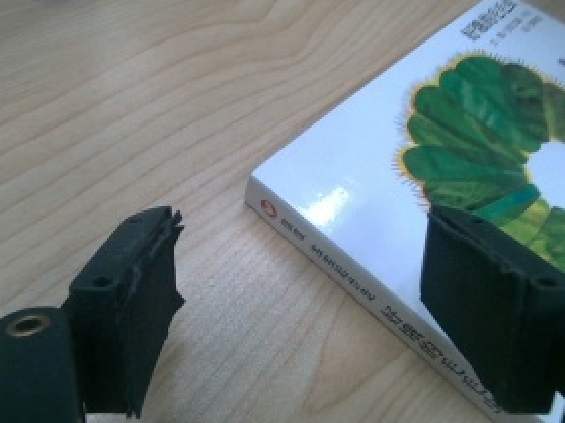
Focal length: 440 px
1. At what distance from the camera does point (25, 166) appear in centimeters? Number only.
13.3
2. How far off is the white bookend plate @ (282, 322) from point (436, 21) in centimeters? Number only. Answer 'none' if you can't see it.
none
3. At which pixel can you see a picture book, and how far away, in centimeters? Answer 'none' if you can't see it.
(472, 173), 14.7cm
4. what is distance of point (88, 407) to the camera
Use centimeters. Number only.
6.3
